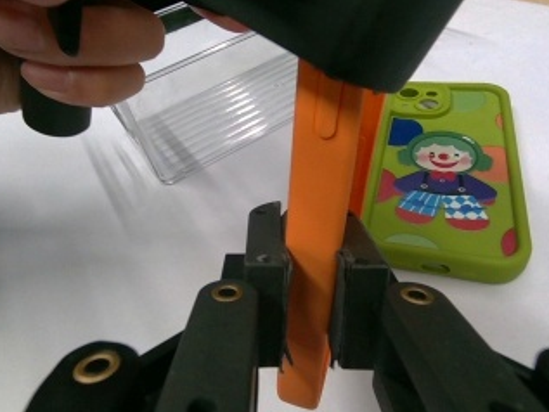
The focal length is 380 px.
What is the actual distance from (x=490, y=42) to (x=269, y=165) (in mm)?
217

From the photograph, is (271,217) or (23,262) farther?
(23,262)

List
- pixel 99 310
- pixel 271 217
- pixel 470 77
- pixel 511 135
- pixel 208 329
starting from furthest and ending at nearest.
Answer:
pixel 470 77, pixel 511 135, pixel 99 310, pixel 271 217, pixel 208 329

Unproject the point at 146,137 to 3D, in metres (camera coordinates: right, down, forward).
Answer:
(-0.087, -0.046, 0.250)

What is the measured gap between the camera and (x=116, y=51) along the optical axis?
0.129 metres

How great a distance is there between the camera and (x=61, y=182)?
10.89 inches

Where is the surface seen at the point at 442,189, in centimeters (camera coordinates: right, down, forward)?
(8.8, -0.9, 19.9)

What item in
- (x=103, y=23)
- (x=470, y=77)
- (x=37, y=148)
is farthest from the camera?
(x=37, y=148)

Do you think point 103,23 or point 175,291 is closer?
point 103,23

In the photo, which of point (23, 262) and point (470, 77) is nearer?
point (23, 262)

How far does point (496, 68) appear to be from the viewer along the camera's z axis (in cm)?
28.4

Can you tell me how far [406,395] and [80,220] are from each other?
0.236 m

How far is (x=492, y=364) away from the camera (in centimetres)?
5.4

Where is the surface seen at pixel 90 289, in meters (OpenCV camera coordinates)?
(-0.102, 0.047, 0.205)

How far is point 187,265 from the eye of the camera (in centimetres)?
20.5

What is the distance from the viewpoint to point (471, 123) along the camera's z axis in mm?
232

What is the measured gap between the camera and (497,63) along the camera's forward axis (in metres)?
0.289

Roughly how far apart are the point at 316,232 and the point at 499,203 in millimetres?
148

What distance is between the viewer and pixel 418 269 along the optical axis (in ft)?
0.584

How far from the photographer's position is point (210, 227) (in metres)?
0.221

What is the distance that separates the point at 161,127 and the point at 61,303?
0.492ft

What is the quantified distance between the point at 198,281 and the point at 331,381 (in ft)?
0.273

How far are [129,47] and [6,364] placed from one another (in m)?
0.166
